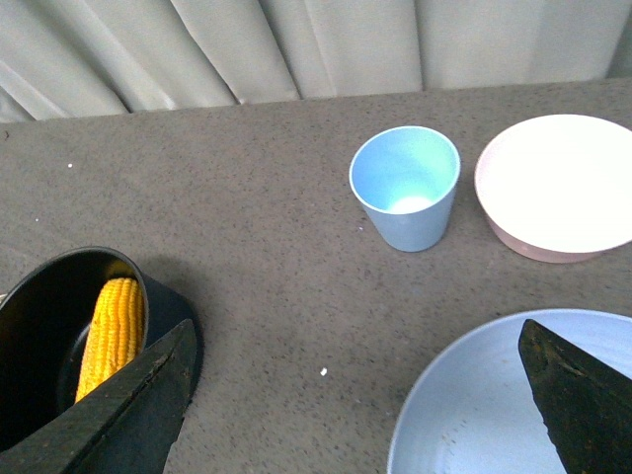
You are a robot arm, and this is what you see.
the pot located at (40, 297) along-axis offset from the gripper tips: 20 centimetres
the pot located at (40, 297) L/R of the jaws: left
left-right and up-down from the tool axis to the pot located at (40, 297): left 26 centimetres, down 15 centimetres
